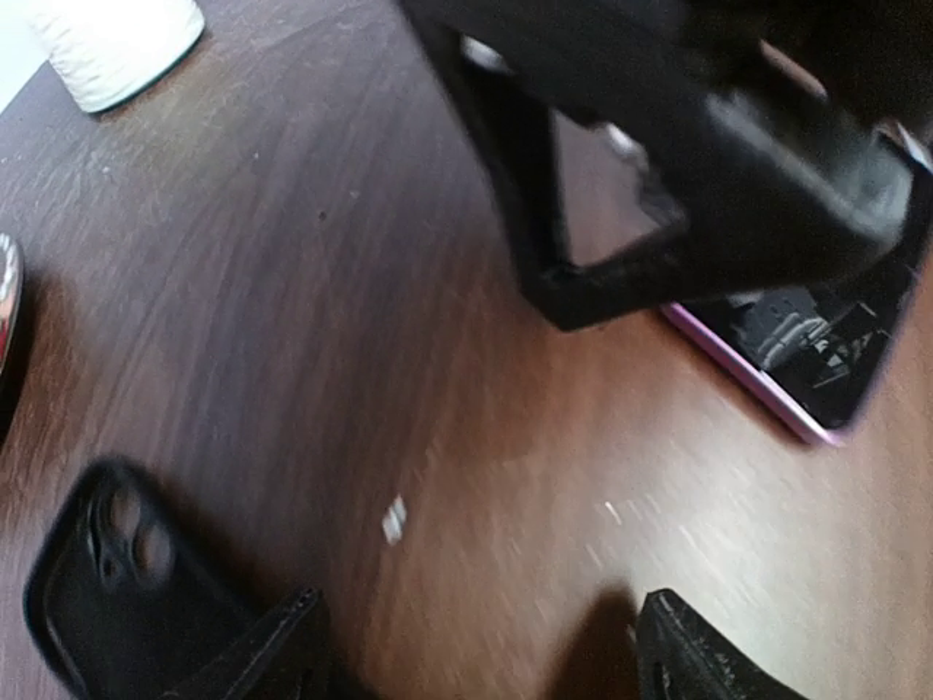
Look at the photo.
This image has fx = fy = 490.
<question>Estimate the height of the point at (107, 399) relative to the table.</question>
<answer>0.0 cm</answer>
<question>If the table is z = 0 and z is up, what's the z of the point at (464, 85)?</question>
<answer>7.6 cm</answer>
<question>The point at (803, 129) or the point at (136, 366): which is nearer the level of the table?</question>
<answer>The point at (136, 366)</answer>
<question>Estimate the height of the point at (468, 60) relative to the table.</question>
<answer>7.9 cm</answer>
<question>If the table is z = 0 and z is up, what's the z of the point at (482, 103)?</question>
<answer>7.3 cm</answer>
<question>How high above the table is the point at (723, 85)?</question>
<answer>9.2 cm</answer>
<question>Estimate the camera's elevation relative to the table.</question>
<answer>11.7 cm</answer>
